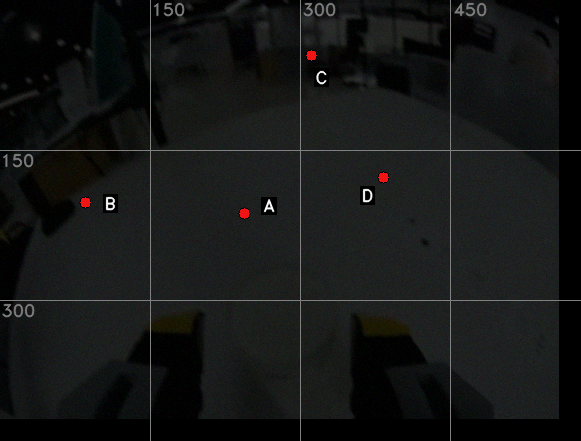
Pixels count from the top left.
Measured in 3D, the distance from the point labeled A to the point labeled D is 20 cm.
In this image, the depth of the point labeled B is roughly 35 cm.
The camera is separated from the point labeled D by 30 cm.
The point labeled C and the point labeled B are 509 cm apart.
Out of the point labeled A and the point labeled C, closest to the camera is the point labeled A.
